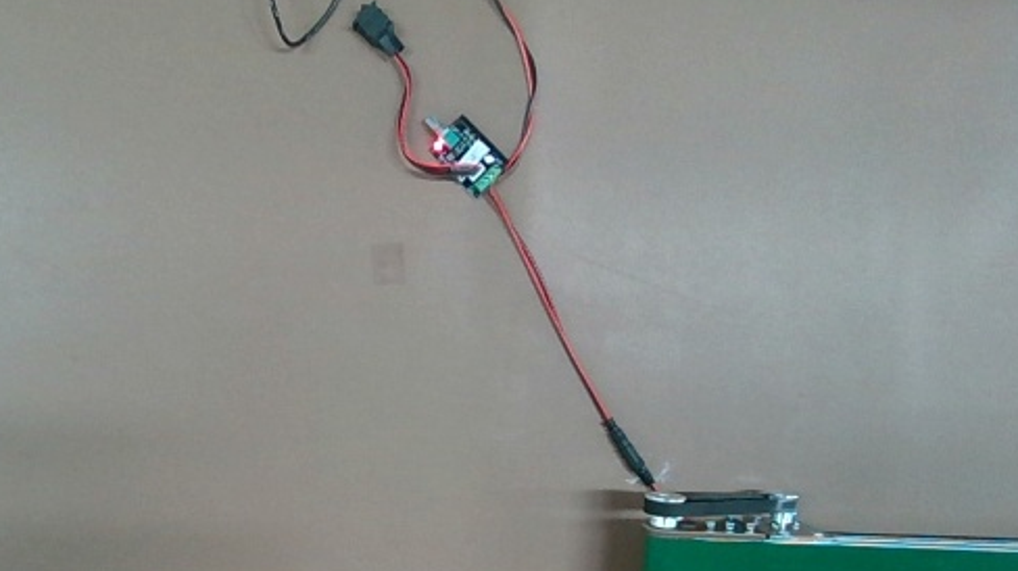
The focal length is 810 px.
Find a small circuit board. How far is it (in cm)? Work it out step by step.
Pixel: (462, 144)
Endpoints: (430, 118), (494, 182)
Apparent span = √((494 - 430)² + (182 - 118)²) = 91 px
Real span ≈ 6.4 cm
Distance = focal length × real span / apparent span = 810 × 6.4 / 91 = 57.0 cm
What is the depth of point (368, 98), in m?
0.571
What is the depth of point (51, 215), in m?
0.568
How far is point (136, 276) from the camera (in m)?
0.576
